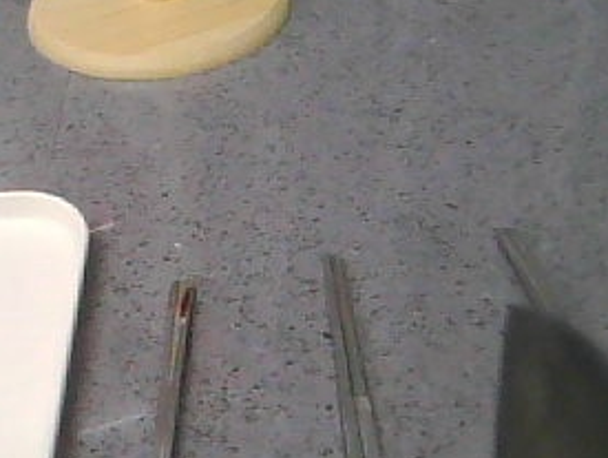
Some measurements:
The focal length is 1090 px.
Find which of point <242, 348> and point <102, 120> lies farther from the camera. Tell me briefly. Ranking point <242, 348> and point <102, 120> by depth, the farther comes out as point <102, 120>.
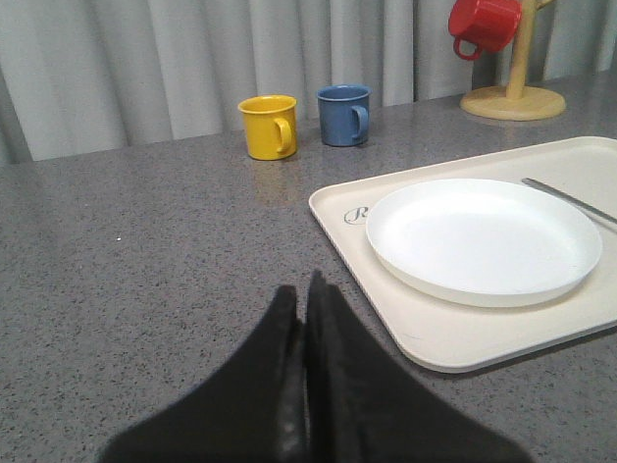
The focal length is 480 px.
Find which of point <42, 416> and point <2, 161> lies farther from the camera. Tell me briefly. Ranking point <42, 416> and point <2, 161> by depth, the farther comes out as point <2, 161>.
